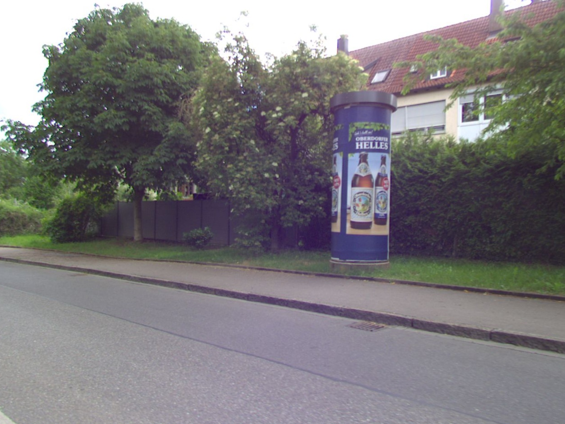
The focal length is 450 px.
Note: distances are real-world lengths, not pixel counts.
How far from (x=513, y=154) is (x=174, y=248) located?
542 inches

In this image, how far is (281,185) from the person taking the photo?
15.1 metres

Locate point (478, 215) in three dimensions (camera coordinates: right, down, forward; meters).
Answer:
(5.11, 0.09, 11.69)

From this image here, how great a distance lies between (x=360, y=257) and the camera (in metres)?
10.3

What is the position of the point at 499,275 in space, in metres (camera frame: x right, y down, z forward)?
(4.22, 1.21, 8.71)

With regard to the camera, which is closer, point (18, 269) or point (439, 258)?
point (439, 258)

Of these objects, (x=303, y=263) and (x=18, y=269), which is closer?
(x=303, y=263)

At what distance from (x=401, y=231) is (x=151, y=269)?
292 inches

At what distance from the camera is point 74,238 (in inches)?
940

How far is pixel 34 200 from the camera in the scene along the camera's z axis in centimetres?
5308

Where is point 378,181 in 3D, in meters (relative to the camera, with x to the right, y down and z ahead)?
(2.23, -0.68, 10.40)

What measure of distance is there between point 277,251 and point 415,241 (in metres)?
4.31

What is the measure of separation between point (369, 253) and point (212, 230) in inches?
402

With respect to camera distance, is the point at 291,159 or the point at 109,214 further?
the point at 109,214

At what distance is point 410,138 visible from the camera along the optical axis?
13317mm

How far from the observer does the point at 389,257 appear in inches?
419

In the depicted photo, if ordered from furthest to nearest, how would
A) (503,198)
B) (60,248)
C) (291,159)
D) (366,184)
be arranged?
1. (60,248)
2. (291,159)
3. (503,198)
4. (366,184)

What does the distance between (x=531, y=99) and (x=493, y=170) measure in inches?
158

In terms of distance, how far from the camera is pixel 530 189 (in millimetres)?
10692

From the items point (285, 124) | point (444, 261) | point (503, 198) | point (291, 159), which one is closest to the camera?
point (503, 198)

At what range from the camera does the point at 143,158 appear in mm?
16877

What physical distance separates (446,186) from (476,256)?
6.43 feet

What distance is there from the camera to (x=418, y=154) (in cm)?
1285
